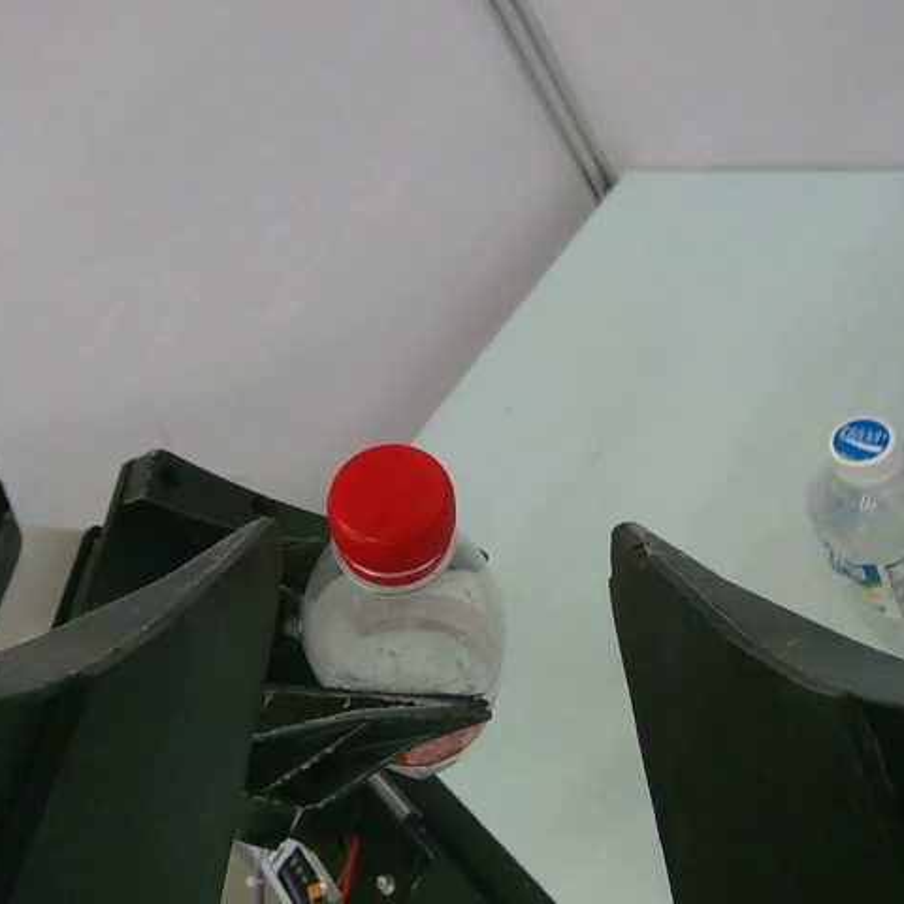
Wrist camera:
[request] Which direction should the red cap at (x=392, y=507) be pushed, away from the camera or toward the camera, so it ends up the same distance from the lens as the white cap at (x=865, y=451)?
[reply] away from the camera
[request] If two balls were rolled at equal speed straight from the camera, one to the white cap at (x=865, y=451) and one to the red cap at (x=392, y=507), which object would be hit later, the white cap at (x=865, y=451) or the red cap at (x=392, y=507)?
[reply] the white cap
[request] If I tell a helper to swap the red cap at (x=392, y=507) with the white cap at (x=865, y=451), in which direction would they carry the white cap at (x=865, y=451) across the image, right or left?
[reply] left
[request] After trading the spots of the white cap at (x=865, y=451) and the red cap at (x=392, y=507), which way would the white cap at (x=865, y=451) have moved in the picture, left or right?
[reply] left
